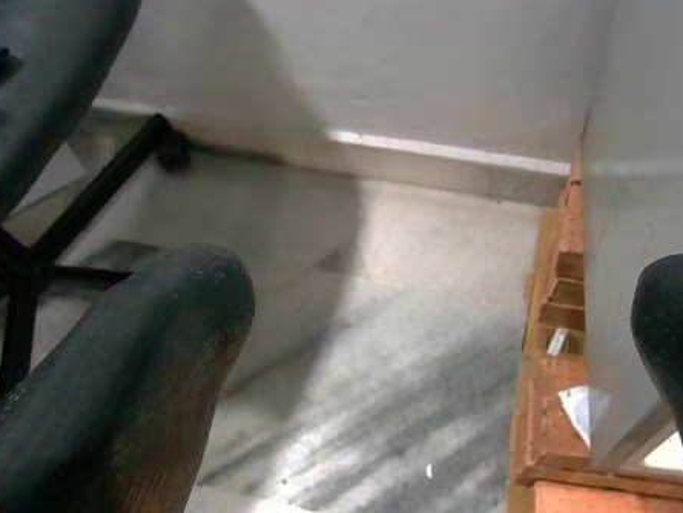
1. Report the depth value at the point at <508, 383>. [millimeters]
800 mm or so.
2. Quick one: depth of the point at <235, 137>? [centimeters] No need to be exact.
That's 99 cm.
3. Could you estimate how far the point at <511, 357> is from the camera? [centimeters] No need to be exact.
Looks like 82 cm.
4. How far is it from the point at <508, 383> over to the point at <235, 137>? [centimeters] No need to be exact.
roughly 55 cm
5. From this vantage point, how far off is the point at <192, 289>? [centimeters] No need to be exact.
Its depth is about 8 cm.
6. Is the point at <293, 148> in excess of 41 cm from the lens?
yes
